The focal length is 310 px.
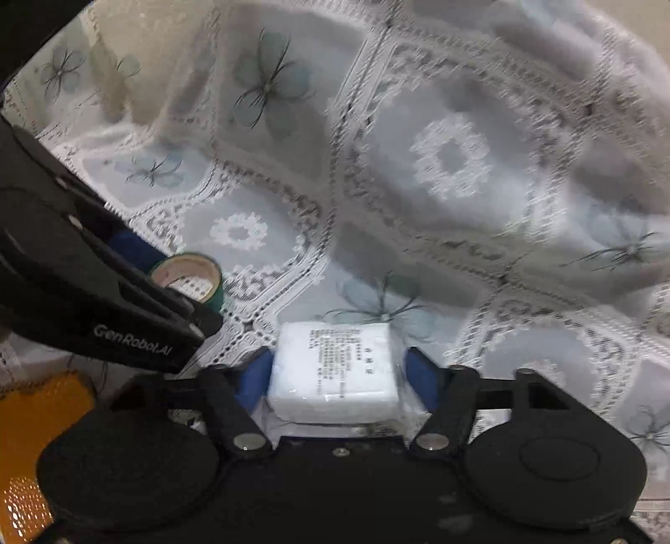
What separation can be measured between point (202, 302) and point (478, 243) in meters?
0.138

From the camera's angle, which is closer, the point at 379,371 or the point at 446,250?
the point at 379,371

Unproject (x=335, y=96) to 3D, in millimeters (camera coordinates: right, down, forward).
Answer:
(-4, -91, 141)

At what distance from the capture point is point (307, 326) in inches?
5.48

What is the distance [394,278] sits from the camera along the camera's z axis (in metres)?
0.190

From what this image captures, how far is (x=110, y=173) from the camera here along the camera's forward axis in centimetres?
19.0

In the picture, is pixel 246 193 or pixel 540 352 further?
pixel 246 193

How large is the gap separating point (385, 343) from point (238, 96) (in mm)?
174

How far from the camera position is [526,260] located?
145mm

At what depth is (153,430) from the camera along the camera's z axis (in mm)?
52

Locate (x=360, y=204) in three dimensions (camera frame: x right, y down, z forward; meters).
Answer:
(0.010, -0.040, 0.171)

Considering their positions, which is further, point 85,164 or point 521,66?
point 85,164

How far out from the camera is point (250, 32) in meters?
0.143

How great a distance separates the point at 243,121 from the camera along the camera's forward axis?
18.2 cm

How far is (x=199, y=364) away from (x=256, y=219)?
0.375 ft

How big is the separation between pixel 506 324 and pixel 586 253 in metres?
0.067

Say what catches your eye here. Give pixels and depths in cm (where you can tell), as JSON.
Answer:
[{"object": "orange perforated basket", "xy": [38, 440]}, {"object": "white wrapped packet", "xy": [335, 370], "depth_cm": 11.9}, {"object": "green tape roll", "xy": [191, 278], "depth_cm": 14.8}]

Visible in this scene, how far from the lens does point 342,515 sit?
1.51 inches
